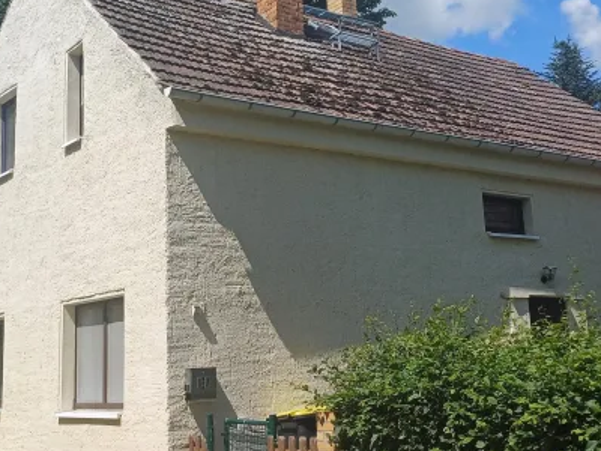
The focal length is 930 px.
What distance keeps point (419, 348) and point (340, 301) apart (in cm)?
437

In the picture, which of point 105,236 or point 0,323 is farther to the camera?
point 0,323

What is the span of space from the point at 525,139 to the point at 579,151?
4.11 ft

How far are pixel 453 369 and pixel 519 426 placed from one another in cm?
94

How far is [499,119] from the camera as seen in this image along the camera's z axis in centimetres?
1612

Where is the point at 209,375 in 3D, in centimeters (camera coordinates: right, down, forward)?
(-107, 176, 1102)

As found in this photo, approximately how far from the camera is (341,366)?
1213 centimetres

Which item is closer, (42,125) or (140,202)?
(140,202)

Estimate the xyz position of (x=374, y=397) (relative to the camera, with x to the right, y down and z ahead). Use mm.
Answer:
(617, 1426, 7789)

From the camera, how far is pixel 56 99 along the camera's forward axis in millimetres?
14436

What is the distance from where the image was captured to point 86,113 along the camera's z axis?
13436 millimetres

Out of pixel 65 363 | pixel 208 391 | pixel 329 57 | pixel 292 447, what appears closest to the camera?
pixel 292 447

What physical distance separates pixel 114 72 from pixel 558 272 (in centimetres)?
769

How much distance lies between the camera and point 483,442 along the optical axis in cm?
675

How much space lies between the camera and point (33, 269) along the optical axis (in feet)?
47.2

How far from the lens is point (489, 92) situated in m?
17.8

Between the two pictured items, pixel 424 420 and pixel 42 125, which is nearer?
pixel 424 420

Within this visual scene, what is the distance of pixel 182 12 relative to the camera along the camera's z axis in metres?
14.8

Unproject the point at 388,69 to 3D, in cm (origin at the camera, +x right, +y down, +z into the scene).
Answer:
(154, -273, 1633)

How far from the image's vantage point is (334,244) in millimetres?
12634

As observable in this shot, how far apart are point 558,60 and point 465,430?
3825 centimetres

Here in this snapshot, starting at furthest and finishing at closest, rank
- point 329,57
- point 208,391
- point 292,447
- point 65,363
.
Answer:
1. point 329,57
2. point 65,363
3. point 208,391
4. point 292,447

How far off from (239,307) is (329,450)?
357 centimetres
